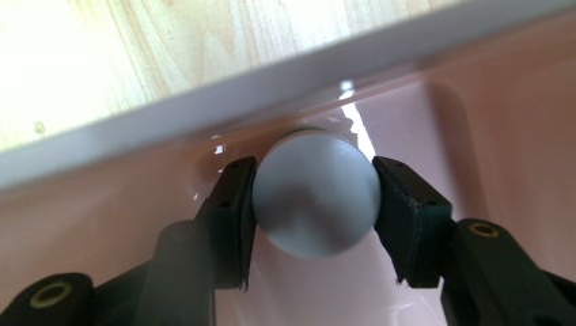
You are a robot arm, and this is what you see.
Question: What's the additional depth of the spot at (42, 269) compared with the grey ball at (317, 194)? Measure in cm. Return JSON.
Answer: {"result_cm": 8.0}

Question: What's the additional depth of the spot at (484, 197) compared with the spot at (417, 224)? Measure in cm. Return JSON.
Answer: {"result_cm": 7.8}

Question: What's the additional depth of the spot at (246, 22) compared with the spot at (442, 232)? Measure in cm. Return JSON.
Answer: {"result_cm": 6.8}

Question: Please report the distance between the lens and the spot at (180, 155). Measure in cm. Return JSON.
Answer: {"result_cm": 15.2}

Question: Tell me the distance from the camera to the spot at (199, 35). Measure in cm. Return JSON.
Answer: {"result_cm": 14.2}

